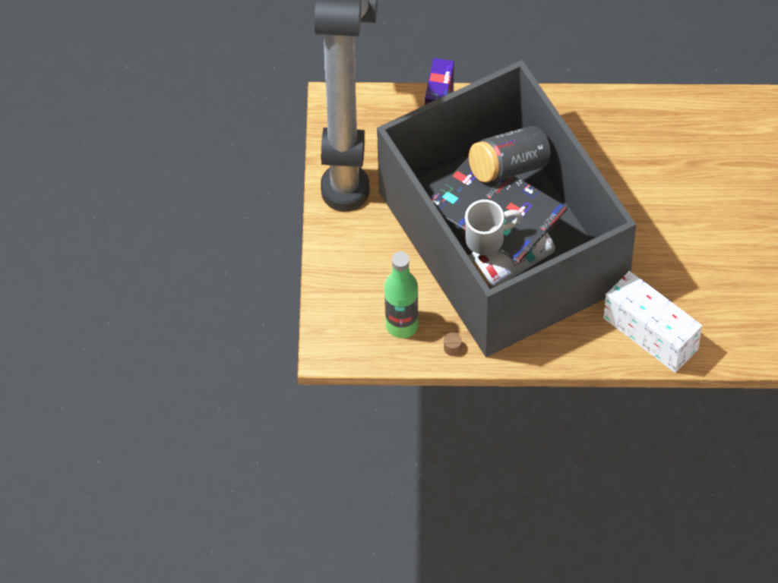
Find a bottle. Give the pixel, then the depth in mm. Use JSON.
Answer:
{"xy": [401, 298], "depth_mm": 5237}

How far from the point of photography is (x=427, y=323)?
537.4 cm

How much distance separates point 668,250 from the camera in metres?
5.442

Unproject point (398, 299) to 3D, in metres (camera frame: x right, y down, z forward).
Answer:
(0.017, 0.014, 5.238)

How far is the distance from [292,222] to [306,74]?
0.388 meters

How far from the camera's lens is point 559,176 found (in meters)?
5.457

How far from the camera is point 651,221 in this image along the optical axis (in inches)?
215.53

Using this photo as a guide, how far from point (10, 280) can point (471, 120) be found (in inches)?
54.39

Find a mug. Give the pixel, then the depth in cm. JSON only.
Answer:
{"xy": [487, 226], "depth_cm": 530.2}

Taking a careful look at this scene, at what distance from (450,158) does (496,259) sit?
0.978 ft

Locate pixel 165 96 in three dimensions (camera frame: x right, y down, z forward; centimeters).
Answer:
(-49.8, -43.6, 662.9)

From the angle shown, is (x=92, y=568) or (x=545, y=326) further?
(x=92, y=568)

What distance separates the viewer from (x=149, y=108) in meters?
6.613

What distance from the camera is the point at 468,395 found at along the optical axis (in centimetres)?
624.1

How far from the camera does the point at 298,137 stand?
6.570 meters

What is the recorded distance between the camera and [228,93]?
6630mm

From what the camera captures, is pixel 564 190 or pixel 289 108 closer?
pixel 564 190

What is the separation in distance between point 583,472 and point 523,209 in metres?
0.982
